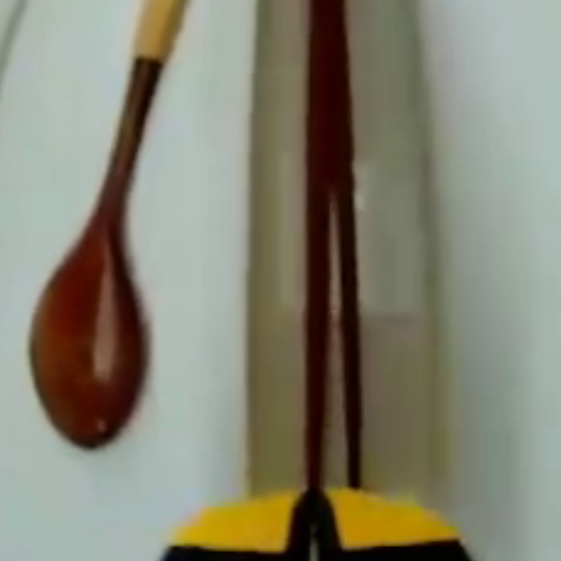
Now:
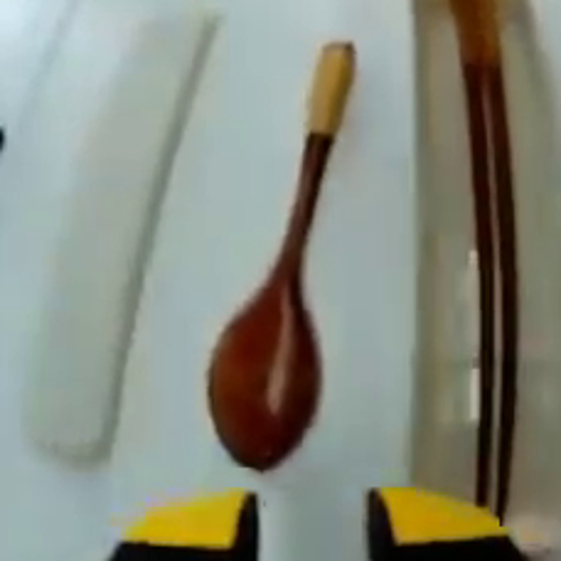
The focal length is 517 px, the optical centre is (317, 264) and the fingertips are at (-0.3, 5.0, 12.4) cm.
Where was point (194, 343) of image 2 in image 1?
[18, 309]
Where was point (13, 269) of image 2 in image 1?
out of view
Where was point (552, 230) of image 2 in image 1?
[416, 163]
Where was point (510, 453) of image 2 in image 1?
[359, 420]
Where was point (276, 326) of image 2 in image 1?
[99, 285]
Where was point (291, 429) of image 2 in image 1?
[122, 401]
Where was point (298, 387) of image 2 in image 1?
[126, 355]
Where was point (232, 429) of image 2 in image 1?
[60, 404]
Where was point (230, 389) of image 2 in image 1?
[54, 360]
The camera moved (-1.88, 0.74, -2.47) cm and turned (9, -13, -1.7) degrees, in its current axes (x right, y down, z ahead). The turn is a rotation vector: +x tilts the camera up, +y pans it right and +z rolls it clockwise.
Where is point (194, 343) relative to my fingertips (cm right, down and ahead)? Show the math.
Match in image 1: (18, 309)
Lens distortion: too large to triangulate
Depth by eye ≈ 19.3 cm
Right of the camera ≈ -4.8 cm
Down from the camera ≈ 3.1 cm
Offset = (right, down, depth) − fingertips = (-4.8, 3.1, 19.3) − (-0.3, 5.0, 12.4) = (-4.5, -1.9, 6.9) cm
Between the fingers? no
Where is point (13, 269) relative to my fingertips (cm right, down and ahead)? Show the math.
Match in image 1: out of view, so can't triangulate
Depth by eye ≈ 23.9 cm
Right of the camera ≈ -16.1 cm
Down from the camera ≈ 0.3 cm
Offset = (right, down, depth) − fingertips = (-16.1, 0.3, 23.9) − (-0.3, 5.0, 12.4) = (-15.8, -4.7, 11.5) cm
Between the fingers? no
